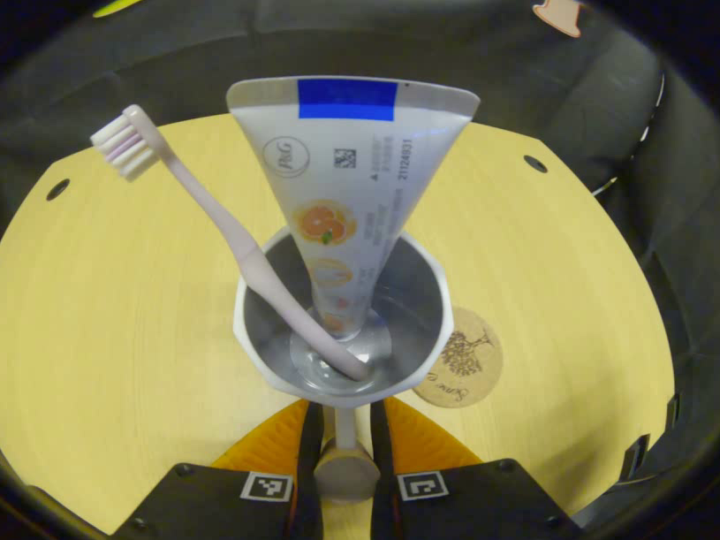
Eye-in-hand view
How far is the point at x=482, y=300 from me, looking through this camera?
Roughly 275 millimetres.
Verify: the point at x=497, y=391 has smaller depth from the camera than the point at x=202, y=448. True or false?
False.
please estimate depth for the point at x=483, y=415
Roughly 208 millimetres.
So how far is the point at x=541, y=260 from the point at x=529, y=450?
Roughly 269 millimetres.
